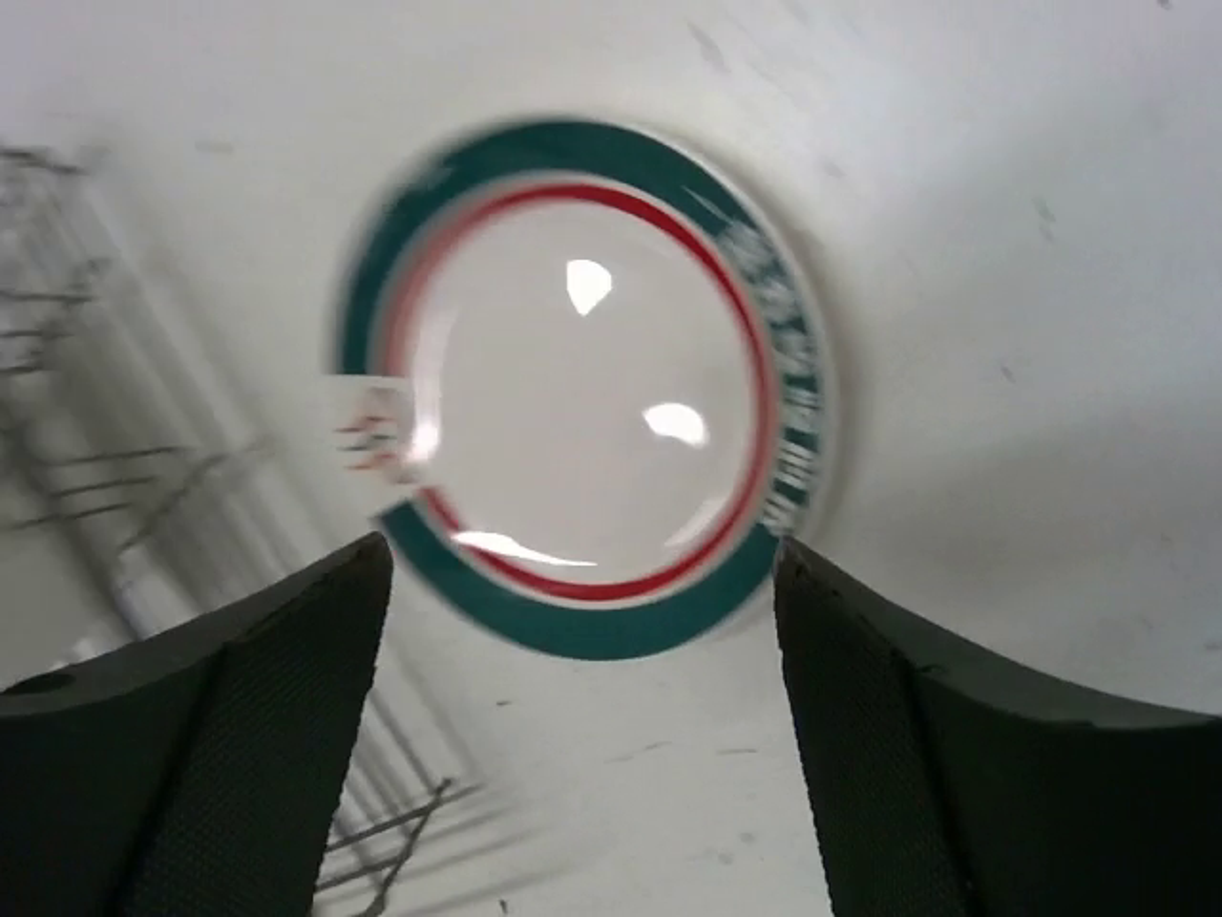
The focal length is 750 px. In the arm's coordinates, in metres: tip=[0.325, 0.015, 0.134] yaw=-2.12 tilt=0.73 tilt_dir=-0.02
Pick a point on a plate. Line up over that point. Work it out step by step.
Plate: at (583, 392)
Where the gripper would land: (738, 433)
Error right in the picture ≈ -0.057 m
Error up in the picture ≈ 0.010 m
Picture right, in the arm's axes = (cos(yaw), sin(yaw)) = (cos(-2.12), sin(-2.12)) = (-0.522, -0.853)
Picture up, in the arm's axes = (-sin(yaw), cos(yaw)) = (0.853, -0.522)
Move = error right × picture right + error up × picture up = -0.057 × (-0.522, -0.853) + 0.010 × (0.853, -0.522) = (0.038, 0.043) m
New position = tip + move = (0.325, 0.015) + (0.038, 0.043) = (0.363, 0.058) m
Length of the move = √(0.038² + 0.043²) = 0.057 m
Lined up to begin with (within 0.02 m)? 0.057 ≥ 0.02, so no
